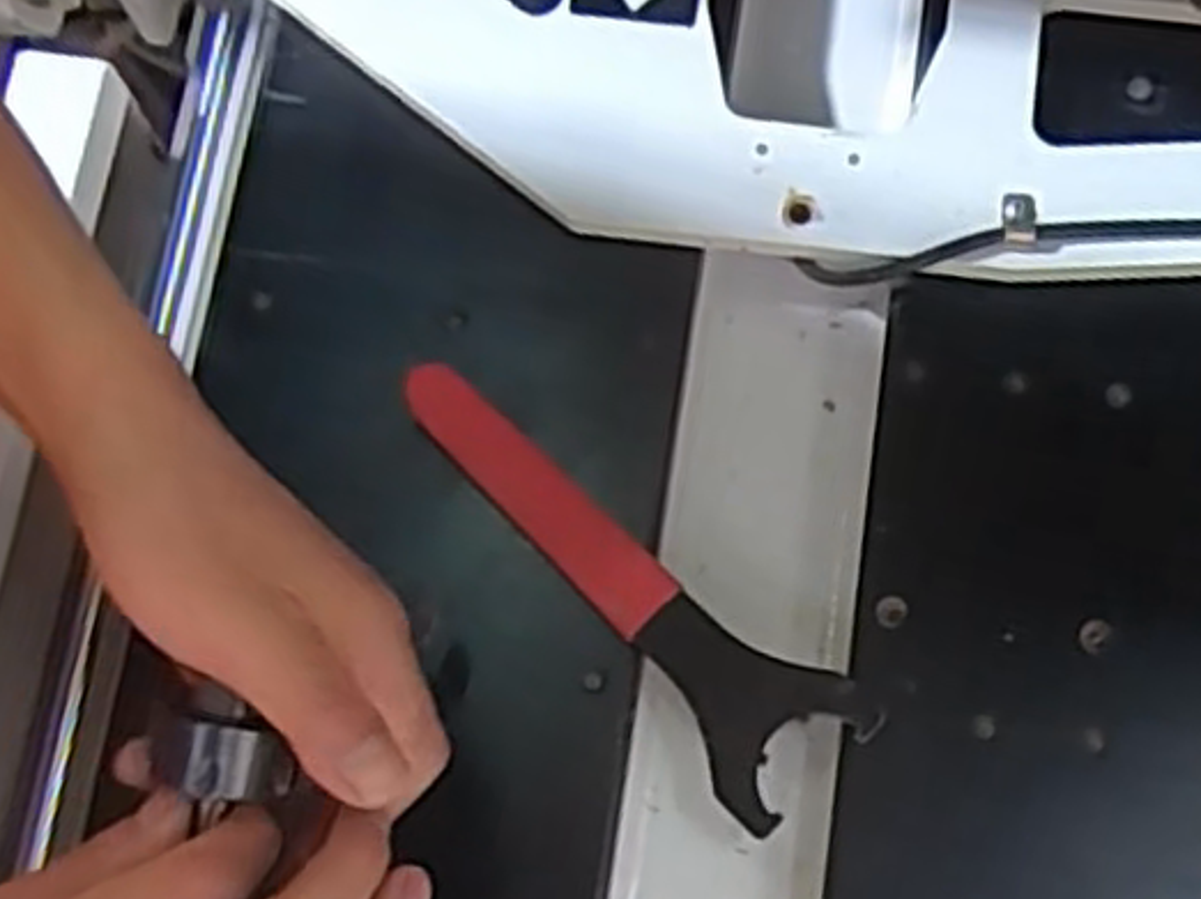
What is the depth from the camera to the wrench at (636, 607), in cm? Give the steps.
Edges: (409, 371), (775, 737)
Physical size across the view: about 18.6 cm
Size in pixels = sqrt((775 - 409)^2 + (737 - 371)^2) = 518 px
Focal length: about 1400 px
Depth = focal length * physical size / size in pixels = 1400 * 18.6 / 518 = 50.3 cm
